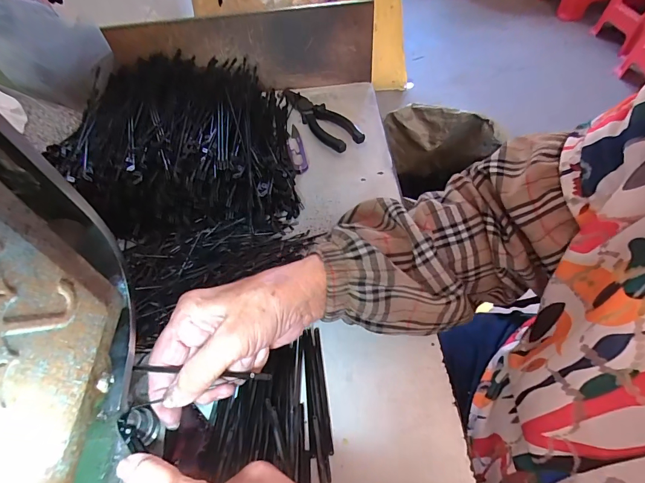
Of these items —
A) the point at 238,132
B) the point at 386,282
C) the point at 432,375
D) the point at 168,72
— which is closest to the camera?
the point at 386,282

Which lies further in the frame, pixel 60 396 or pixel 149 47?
pixel 149 47

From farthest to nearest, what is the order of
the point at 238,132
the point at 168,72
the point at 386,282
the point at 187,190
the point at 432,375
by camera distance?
the point at 168,72 > the point at 238,132 > the point at 187,190 > the point at 432,375 > the point at 386,282

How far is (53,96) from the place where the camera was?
488 mm

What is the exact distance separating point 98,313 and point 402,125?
75.9 cm

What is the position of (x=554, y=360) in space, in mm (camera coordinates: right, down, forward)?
(155, 80, 242)

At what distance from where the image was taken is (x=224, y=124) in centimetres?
42.3

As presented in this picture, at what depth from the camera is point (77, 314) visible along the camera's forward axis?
0.495 feet

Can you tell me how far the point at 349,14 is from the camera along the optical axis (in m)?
0.505

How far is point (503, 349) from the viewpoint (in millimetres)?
364

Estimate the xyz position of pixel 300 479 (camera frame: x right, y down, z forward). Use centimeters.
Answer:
(-1.6, 17.0, 25.8)

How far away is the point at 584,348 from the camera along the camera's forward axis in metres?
0.215

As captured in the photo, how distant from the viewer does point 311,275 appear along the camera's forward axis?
0.259 meters

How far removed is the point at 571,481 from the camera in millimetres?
237

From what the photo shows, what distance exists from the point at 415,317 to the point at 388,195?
181mm

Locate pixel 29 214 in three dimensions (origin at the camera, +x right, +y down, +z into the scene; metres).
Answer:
(-0.112, -0.010, 0.138)

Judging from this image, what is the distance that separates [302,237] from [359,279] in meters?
0.140

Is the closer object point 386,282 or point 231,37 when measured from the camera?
point 386,282

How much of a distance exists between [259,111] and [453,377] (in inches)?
16.74

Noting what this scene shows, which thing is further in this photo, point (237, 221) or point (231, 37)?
point (231, 37)

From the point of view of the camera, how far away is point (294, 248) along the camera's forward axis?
379mm

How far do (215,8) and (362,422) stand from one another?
4.765 ft

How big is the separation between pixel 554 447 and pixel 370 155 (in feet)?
1.148
